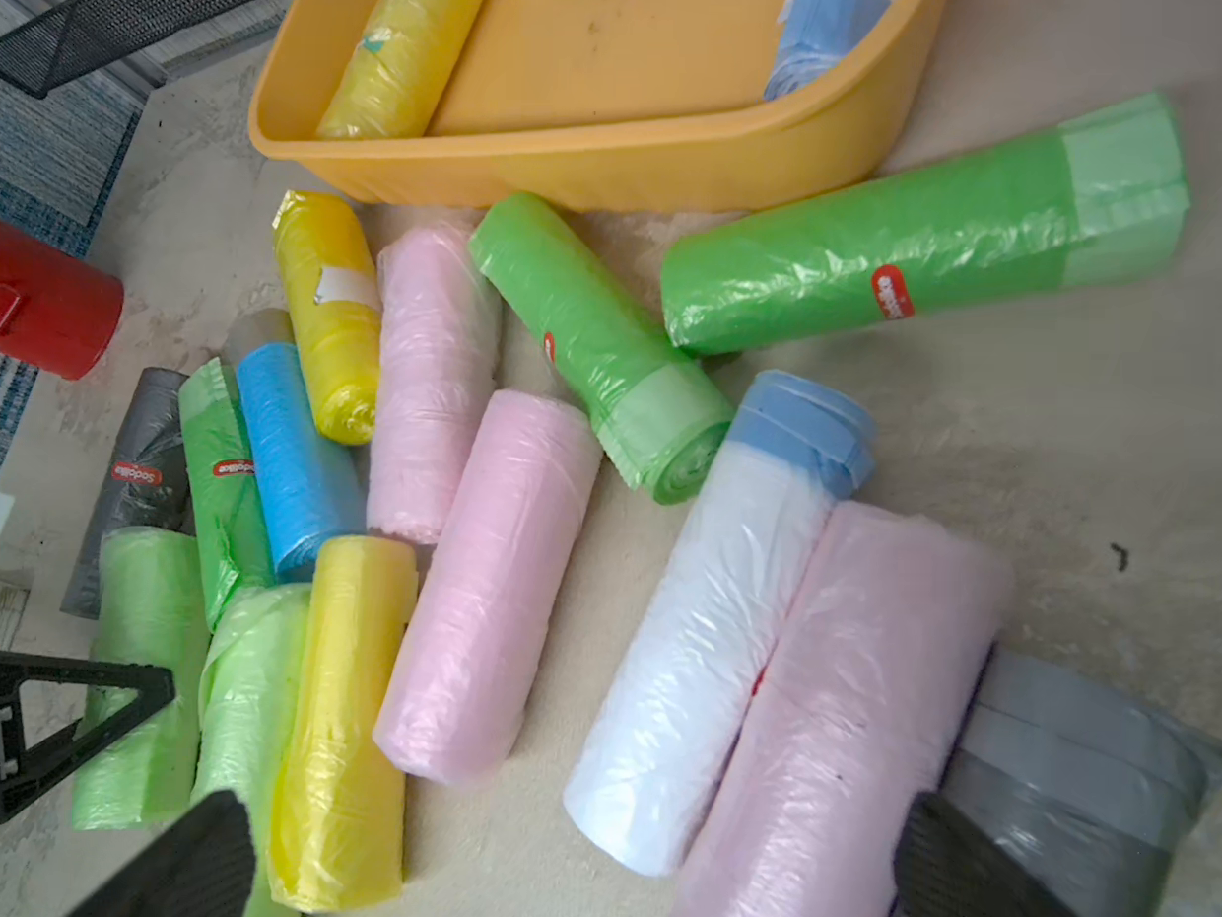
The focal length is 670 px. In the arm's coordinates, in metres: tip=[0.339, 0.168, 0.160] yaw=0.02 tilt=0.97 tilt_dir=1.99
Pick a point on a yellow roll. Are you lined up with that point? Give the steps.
Yellow roll: at (338, 788)
Where the gripper would land if lowered vertically: (762, 812)
Offset right in the image ≈ -0.164 m
Offset up in the image ≈ 0.001 m
Image right, in the arm's axes = (cos(yaw), sin(yaw)) = (cos(0.02), sin(0.02)) = (1.000, 0.020)
Image up, in the arm's axes = (-sin(yaw), cos(yaw)) = (-0.020, 1.000)
Move = offset right × image right + offset up × image up = -0.164 × (1.000, 0.020) + 0.001 × (-0.020, 1.000) = (-0.164, -0.002) m
New position = tip + move = (0.339, 0.168) + (-0.164, -0.002) = (0.175, 0.166) m
Distance to move = √((-0.164)² + (-0.002)²) = 0.164 m
Lined up (within 0.02 m)? 0.164 ≥ 0.02, so no
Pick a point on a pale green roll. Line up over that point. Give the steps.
Pale green roll: at (134, 784)
Where the gripper would land if lowered vertically: (762, 812)
Offset right in the image ≈ -0.294 m
Offset up in the image ≈ 0.000 m
Image right, in the arm's axes = (cos(yaw), sin(yaw)) = (cos(0.02), sin(0.02)) = (1.000, 0.020)
Image up, in the arm's axes = (-sin(yaw), cos(yaw)) = (-0.020, 1.000)
Move = offset right × image right + offset up × image up = -0.294 × (1.000, 0.020) + 0.000 × (-0.020, 1.000) = (-0.294, -0.006) m
New position = tip + move = (0.339, 0.168) + (-0.294, -0.006) = (0.045, 0.162) m
Distance to move = √((-0.294)² + (-0.006)²) = 0.294 m
Lined up to begin with (within 0.02 m)? 0.294 ≥ 0.02, so no
